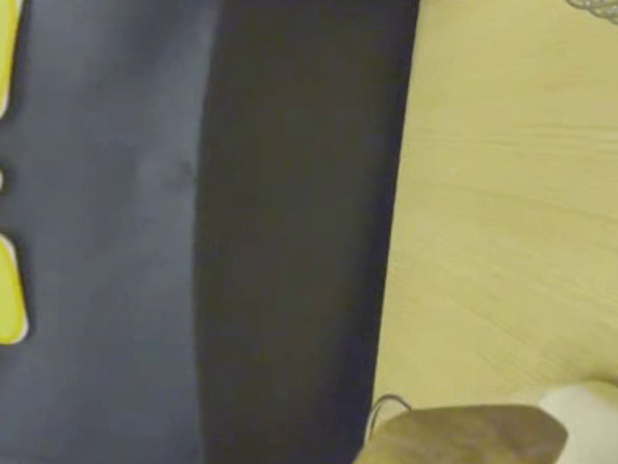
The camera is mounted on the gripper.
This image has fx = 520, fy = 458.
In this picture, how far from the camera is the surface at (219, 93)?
0.423 m
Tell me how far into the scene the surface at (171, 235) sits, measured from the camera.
0.439 m
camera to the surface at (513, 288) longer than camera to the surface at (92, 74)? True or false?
false
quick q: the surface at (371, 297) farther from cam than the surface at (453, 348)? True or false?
true
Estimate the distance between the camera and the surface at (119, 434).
0.468 m
